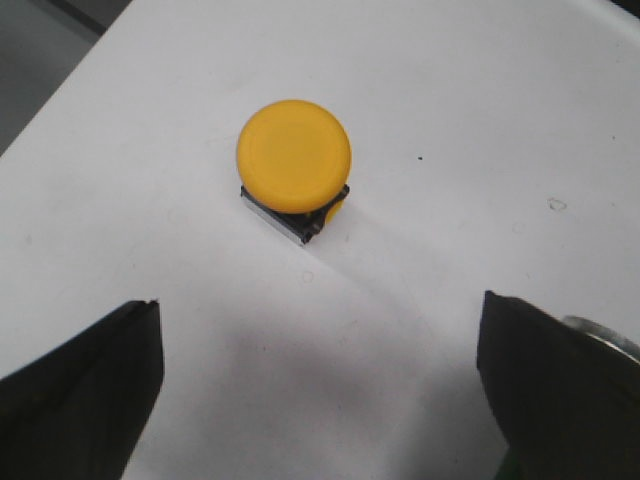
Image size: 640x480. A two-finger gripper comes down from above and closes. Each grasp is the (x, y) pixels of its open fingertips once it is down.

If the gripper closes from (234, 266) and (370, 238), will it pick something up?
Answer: No

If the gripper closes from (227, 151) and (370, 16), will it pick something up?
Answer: No

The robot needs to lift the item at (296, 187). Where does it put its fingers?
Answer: [[216, 177], [371, 182]]

